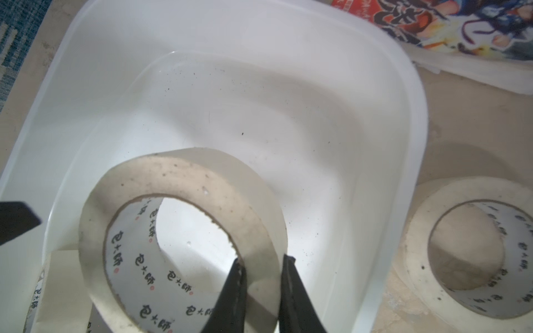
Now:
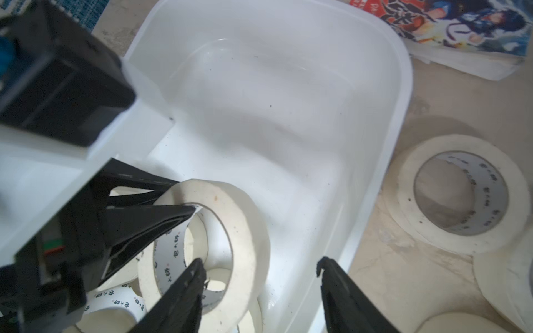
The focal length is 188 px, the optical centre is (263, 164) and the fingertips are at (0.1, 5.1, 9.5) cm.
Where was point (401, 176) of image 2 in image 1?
[411, 235]
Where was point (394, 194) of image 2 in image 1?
[403, 259]
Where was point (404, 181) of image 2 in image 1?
[415, 242]
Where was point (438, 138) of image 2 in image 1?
[458, 181]
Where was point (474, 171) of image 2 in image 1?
[505, 219]
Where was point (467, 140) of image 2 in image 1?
[499, 185]
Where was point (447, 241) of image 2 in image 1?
[476, 326]
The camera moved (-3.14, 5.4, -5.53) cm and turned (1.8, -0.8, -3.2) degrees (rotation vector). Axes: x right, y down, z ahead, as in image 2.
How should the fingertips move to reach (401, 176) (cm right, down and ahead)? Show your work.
In image 1: (411, 235)
Lens distortion: small
Corrected for the turn = (411, 235) rotated by (-1.8, 0.8, 3.2) degrees = (413, 251)
Parallax in y = 251 - 176 = 75 px
Pixels from centre = 251 - 164 = 87 px
Depth = (focal length · move down - pixels from centre · move ahead) / parallax = (188 · 5.4 - 87 · (-5.53)) / 75 = (1015.2 - (-481.11)) / 75 = 1496.31 / 75 = 20.0 cm
Right of the camera = (x - centre x) · depth / focal length = (401 - 263) · 20.0 / 188 = 14.7 cm
Down from the camera = (y - centre y) · depth / focal length = (176 - 164) · 20.0 / 188 = 1.3 cm
From the fingertips = (right, down, depth) - fingertips = (14.7, 1.3, 20.0) - (0.1, 5.1, 9.5) = (14.6, -3.8, 10.5) cm
Between the fingers? no
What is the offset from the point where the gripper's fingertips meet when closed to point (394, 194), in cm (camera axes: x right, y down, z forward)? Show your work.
In image 1: (403, 259)
Lens distortion: small
Corrected for the turn = (403, 259) rotated by (-1.8, 0.8, 3.2) degrees = (404, 276)
Parallax in y = 276 - 194 = 82 px
Pixels from centre = 276 - 164 = 112 px
Depth = (focal length · move down - pixels from centre · move ahead) / parallax = (188 · 5.4 - 112 · (-5.53)) / 82 = (1015.2 - (-619.36)) / 82 = 1634.56 / 82 = 19.9 cm
Right of the camera ≈ 14.0 cm
Down from the camera ≈ 3.0 cm
From the fingertips = (right, down, depth) - fingertips = (14.0, 3.0, 19.9) - (0.1, 5.1, 9.5) = (13.9, -2.1, 10.4) cm
Between the fingers? no
